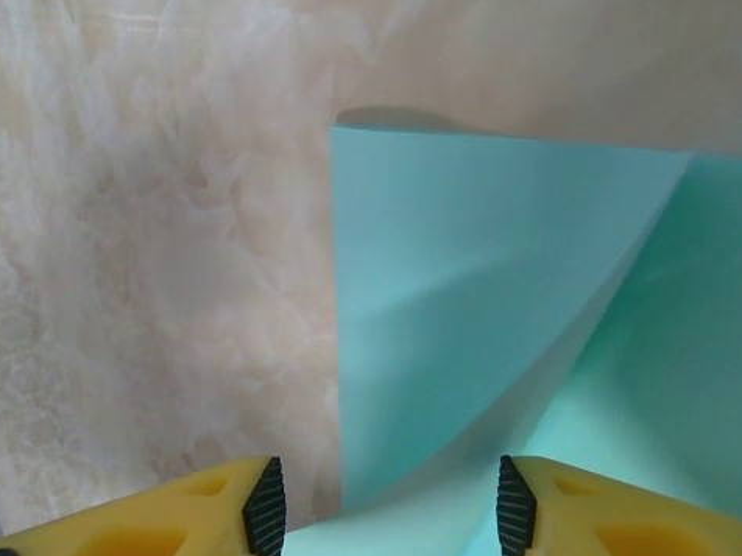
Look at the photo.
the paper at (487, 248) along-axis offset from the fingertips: 0.035 metres
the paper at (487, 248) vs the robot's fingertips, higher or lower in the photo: Higher
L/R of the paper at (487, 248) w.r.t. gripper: Right
